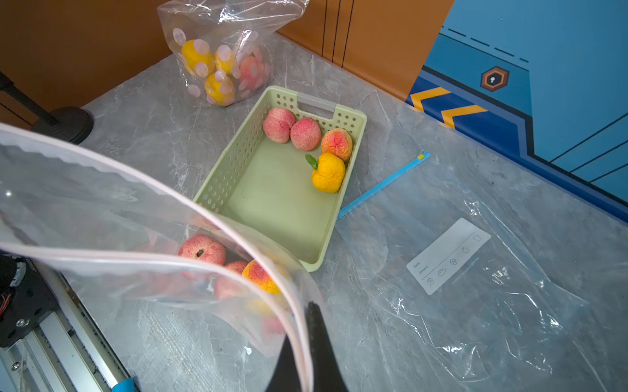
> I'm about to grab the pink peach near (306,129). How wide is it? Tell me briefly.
About 6.0 cm.
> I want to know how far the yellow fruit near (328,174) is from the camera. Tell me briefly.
About 39.1 cm from the camera.
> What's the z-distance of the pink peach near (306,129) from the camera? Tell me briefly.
43.1 cm or so.
